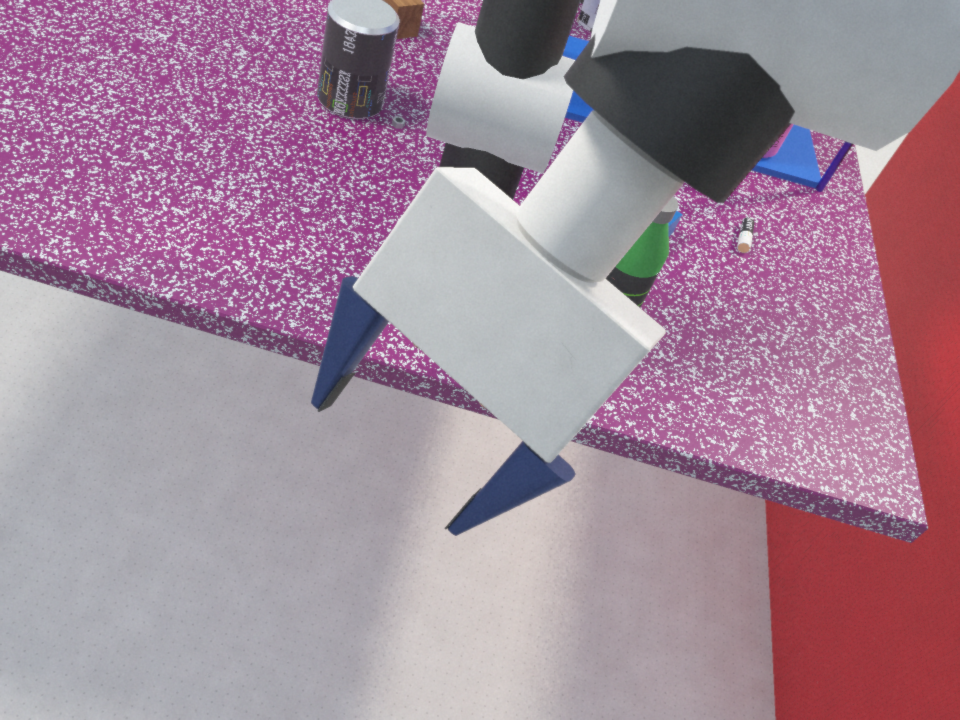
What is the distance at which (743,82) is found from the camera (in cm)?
28.1

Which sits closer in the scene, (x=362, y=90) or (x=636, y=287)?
(x=636, y=287)

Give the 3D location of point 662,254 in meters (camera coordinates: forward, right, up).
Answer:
(0.788, 0.156, 0.090)

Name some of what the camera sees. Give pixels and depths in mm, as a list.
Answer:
- can [357,57]: 944 mm

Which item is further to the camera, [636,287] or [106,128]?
[106,128]

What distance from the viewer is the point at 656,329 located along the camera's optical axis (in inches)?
13.55

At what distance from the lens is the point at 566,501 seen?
1703 mm

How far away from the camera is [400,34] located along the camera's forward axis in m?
1.130

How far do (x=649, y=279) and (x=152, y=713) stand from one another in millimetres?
965

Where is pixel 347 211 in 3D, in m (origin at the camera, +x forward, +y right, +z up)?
(0.905, -0.130, 0.146)

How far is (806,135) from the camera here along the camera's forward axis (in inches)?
47.47

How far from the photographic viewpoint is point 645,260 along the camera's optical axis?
2.571 feet

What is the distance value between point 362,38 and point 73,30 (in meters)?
0.324

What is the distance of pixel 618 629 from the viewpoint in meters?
1.557

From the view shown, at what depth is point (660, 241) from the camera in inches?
30.69

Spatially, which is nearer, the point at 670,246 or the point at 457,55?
the point at 457,55

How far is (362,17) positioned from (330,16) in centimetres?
3.2

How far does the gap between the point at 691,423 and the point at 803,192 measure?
448 millimetres
